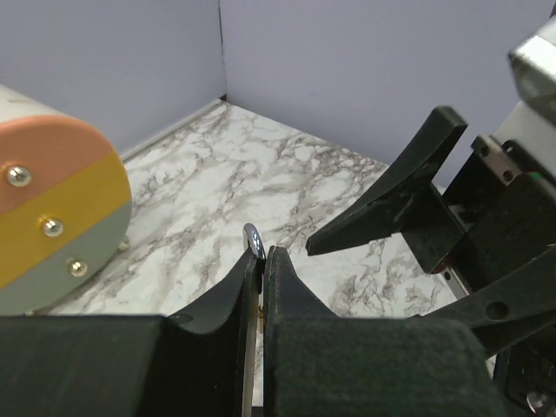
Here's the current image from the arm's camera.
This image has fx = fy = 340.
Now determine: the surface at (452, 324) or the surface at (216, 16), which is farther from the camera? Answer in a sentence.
As for the surface at (452, 324) and the surface at (216, 16), the farther away is the surface at (216, 16).

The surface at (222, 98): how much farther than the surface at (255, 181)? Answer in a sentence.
Seen from the camera, the surface at (222, 98) lies further off than the surface at (255, 181) by about 10.2 inches.

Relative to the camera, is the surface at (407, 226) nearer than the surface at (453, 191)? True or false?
False.

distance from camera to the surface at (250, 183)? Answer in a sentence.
From where the picture was taken, the surface at (250, 183) is about 25.8 inches away.

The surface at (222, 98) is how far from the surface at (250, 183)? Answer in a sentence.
The 3D distance between the surface at (250, 183) and the surface at (222, 98) comes to 15.0 inches.

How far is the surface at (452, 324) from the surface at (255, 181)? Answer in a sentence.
distance from the surface at (452, 324) to the surface at (255, 181) is roughly 25.1 inches

